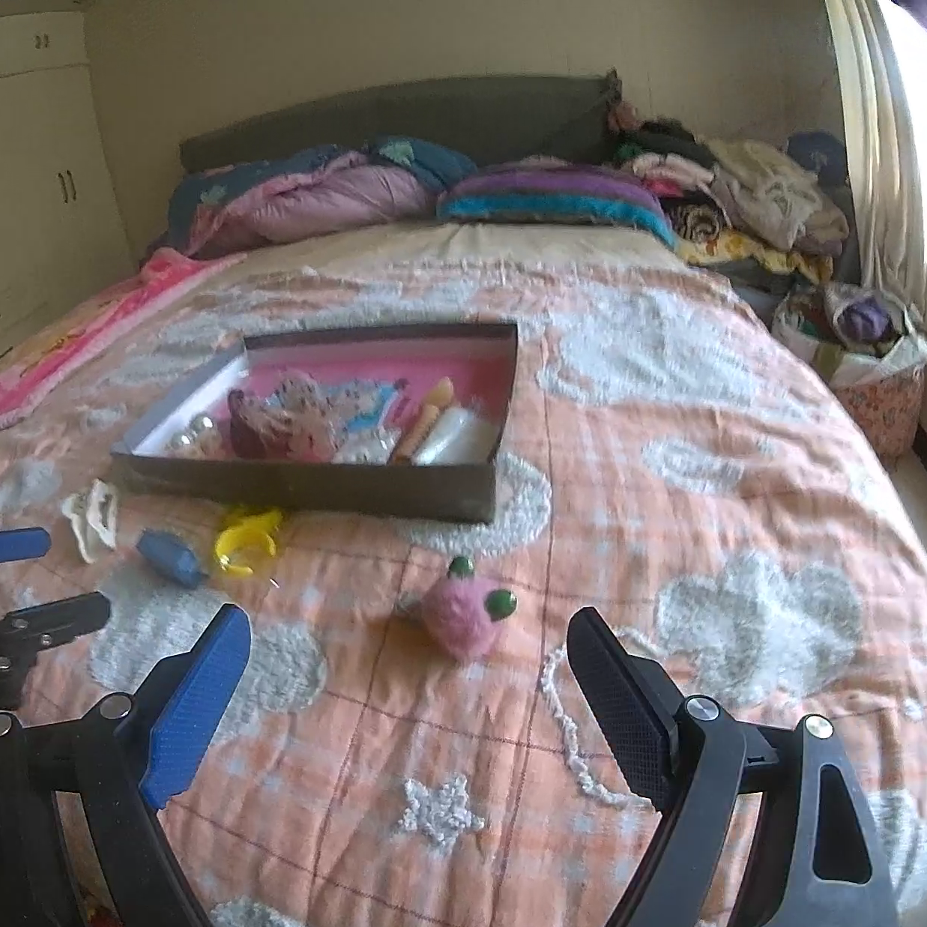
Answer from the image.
What's the pink fuzzy clip's width, in centimetres?
3.7 cm
Find the depth of the blue block. Give it in centimetres.
23.9 cm
